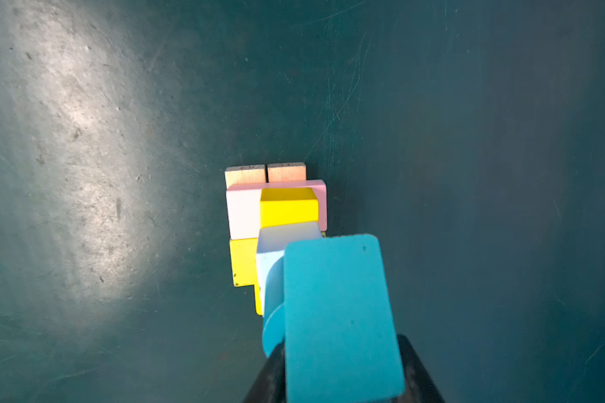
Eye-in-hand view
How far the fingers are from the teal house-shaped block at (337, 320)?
25 millimetres.
